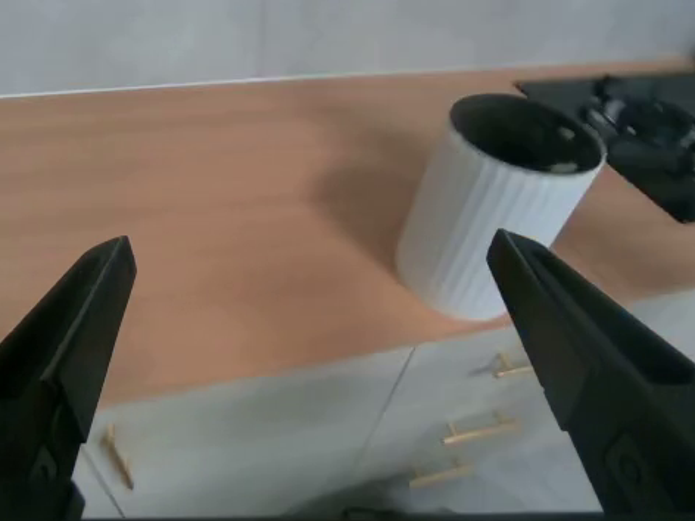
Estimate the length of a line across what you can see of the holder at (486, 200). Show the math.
Real size ≈ 23.2 cm
Edge pixels: (424, 301), (546, 106)
Size in the image = √((546 - 424)² + (301 - 106)²) = 230 px
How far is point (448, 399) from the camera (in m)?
0.734
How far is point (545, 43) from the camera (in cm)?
100.8
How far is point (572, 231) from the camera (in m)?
0.653
